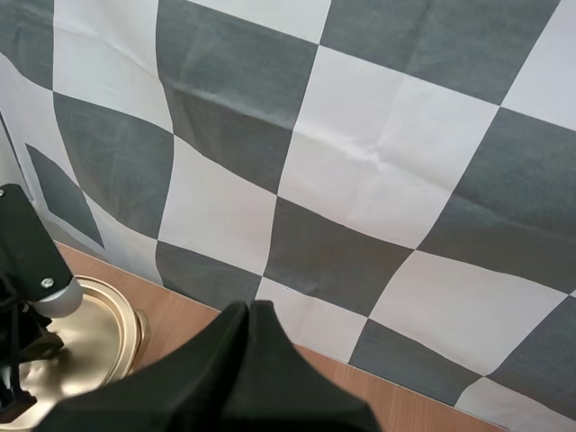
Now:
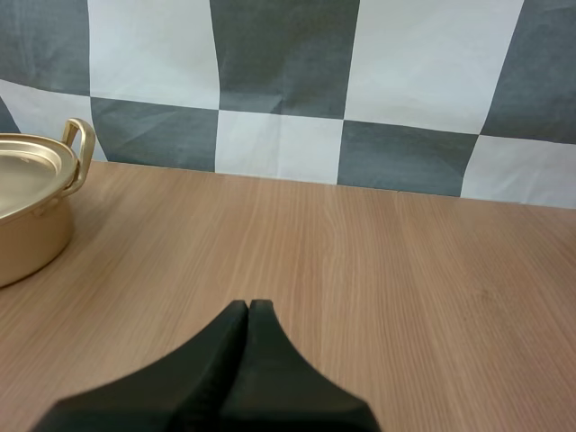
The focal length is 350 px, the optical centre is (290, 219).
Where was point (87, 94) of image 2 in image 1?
[155, 237]
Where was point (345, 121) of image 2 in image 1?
[369, 319]
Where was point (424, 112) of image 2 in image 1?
[439, 343]
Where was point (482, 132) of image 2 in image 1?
[487, 376]
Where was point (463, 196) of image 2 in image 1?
[456, 407]
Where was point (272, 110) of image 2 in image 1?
[308, 291]
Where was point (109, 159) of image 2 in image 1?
[165, 286]
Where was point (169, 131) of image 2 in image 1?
[217, 281]
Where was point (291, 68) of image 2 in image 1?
[331, 275]
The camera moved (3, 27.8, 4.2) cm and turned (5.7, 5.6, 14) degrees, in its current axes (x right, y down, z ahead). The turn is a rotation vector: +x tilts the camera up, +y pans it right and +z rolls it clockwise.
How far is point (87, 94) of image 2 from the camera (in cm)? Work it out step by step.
Match in image 1: (155, 237)
Lens distortion: small
Without the rotation = (155, 237) rotated by (-5.7, -5.6, -14) degrees = (125, 312)
Parallax in y = 312 - 94 = 218 px
Pixels from centre = 312 - 219 = 93 px
Depth = (focal length * move down - pixels from centre * move ahead) / parallax = (350 * 27.8 - 93 * 4.2) / 218 = (9730 - 390.6) / 218 = 9339.4 / 218 = 42.8 cm
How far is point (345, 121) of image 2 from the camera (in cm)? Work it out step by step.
Match in image 1: (369, 319)
Lens distortion: small
Without the rotation = (369, 319) rotated by (-5.7, -5.6, -14) degrees = (362, 337)
Parallax in y = 337 - 121 = 216 px
Pixels from centre = 337 - 219 = 118 px
Depth = (focal length * move down - pixels from centre * move ahead) / parallax = (350 * 27.8 - 118 * 4.2) / 216 = (9730 - 495.6) / 216 = 9234.4 / 216 = 42.8 cm
